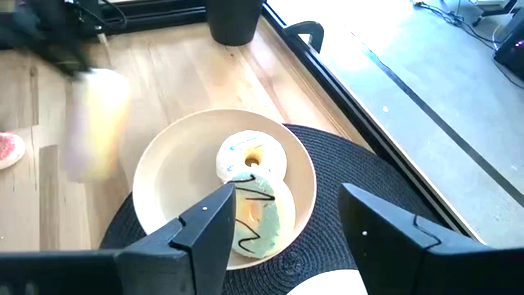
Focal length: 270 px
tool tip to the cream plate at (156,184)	23 centimetres
